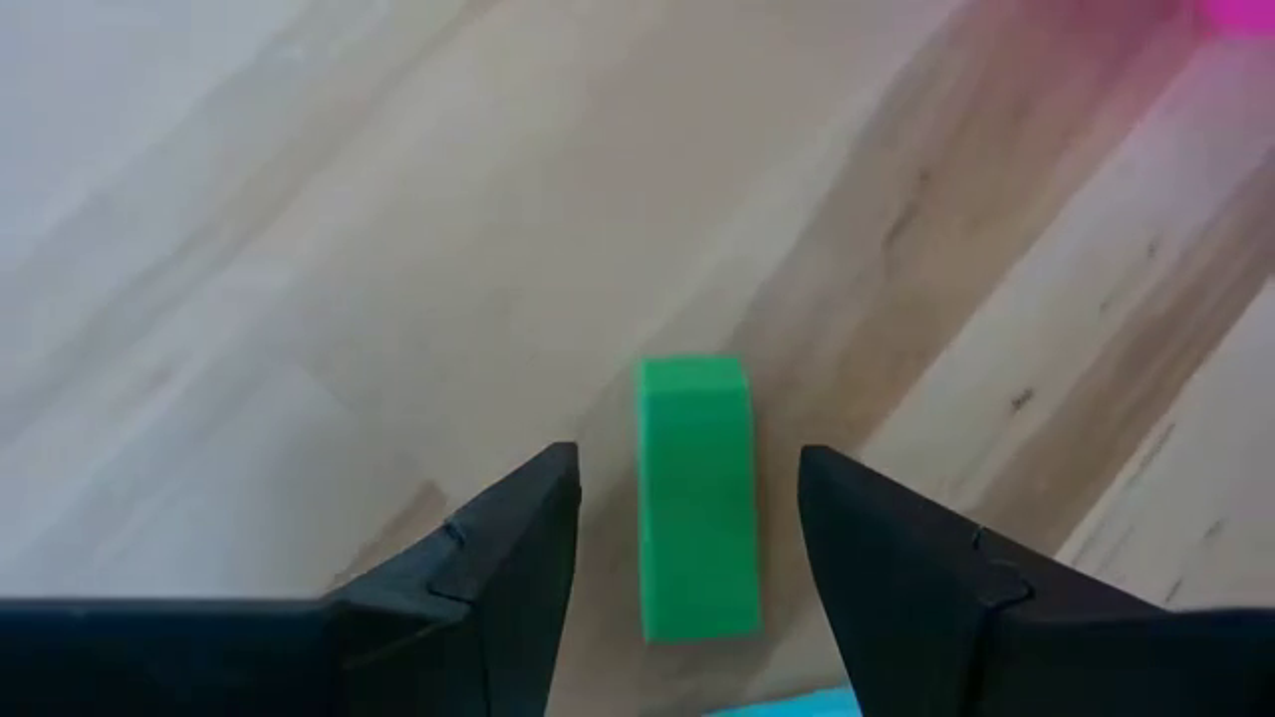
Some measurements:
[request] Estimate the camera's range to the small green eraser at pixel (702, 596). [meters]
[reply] It's roughly 0.113 meters from the lens.
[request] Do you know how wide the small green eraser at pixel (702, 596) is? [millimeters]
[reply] It's about 20 millimeters across.
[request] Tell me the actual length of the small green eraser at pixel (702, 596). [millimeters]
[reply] Around 50 millimeters long.
